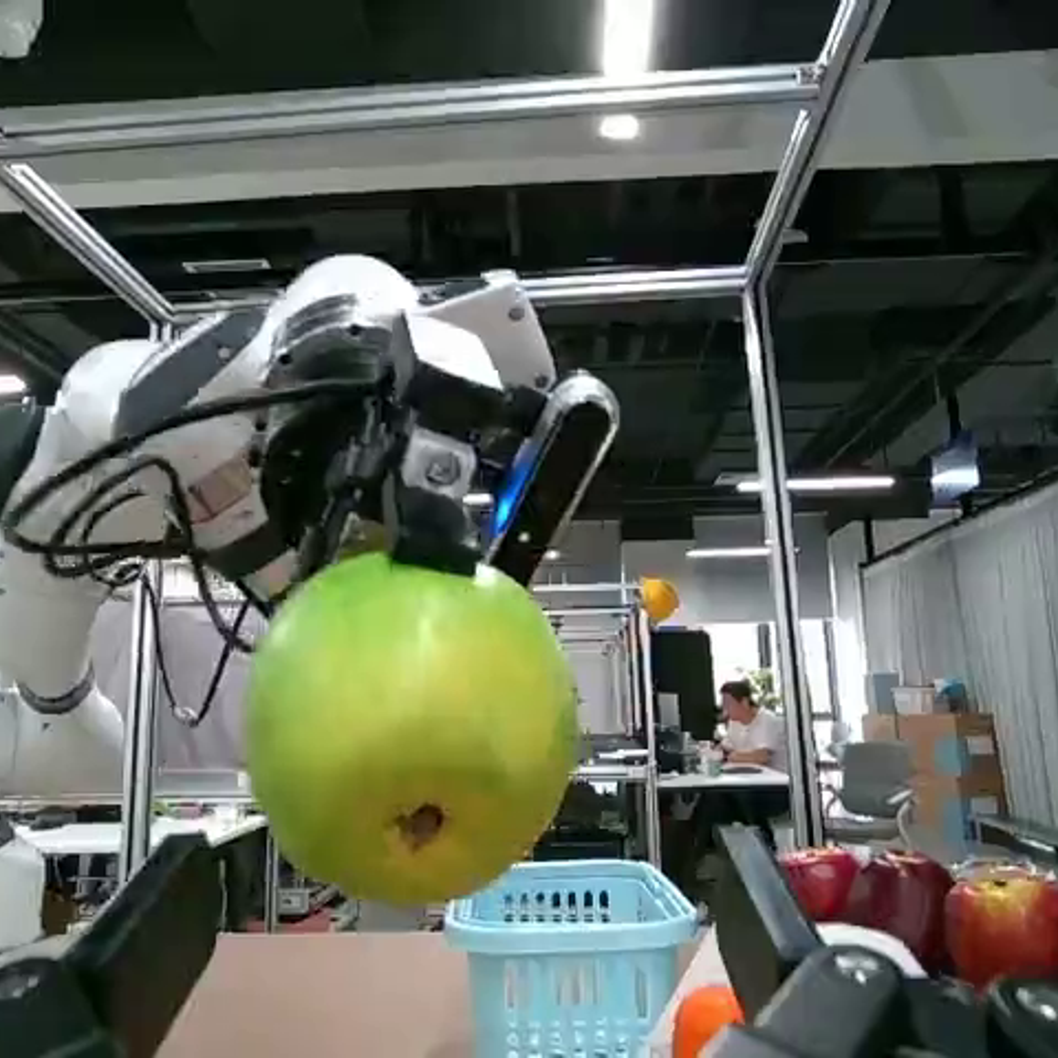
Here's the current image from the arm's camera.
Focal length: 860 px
The apple at (411, 695) measures 8.3 cm across.
Of the apple at (411, 695) and the basket, the one in front from the camera's view is the apple.
